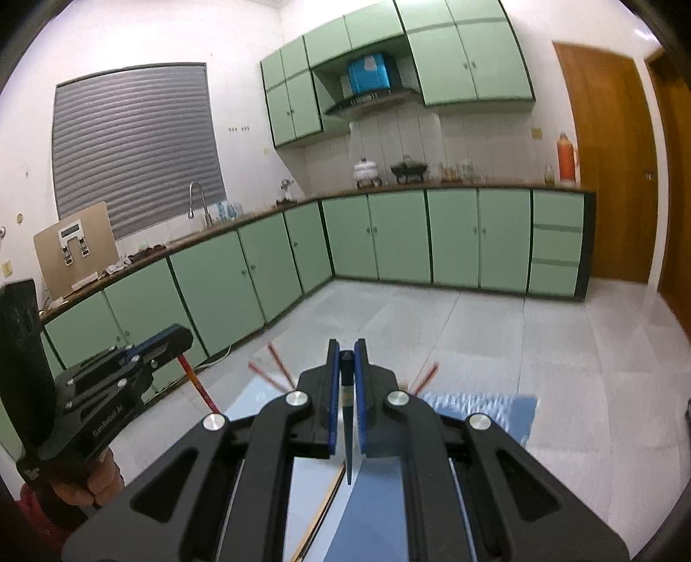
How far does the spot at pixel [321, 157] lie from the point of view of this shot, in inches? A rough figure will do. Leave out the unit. 103
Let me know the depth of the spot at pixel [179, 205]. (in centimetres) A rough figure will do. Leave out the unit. 169
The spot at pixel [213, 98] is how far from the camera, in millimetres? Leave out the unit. 1696
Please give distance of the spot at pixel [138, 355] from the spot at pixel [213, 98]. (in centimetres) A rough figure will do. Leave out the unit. 251
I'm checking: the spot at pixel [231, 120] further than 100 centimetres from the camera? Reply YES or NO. YES
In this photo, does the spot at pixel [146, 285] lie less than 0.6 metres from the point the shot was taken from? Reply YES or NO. NO
